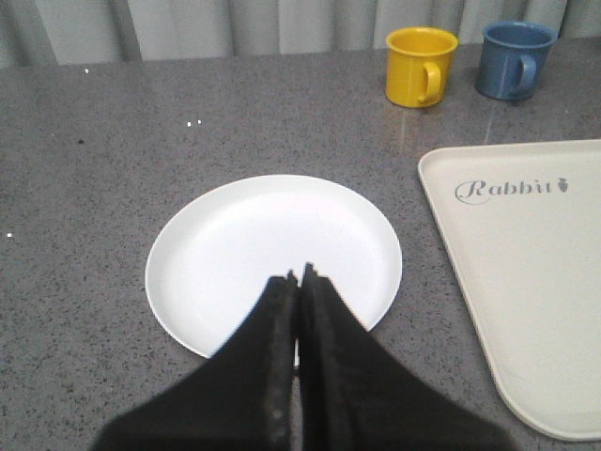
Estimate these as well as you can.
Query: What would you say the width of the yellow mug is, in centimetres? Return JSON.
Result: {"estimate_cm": 6.5}
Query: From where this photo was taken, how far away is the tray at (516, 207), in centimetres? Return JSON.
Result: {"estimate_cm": 38.5}
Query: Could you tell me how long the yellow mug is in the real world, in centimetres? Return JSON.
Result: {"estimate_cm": 9.1}
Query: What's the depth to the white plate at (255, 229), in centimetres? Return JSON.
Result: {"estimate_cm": 38.4}
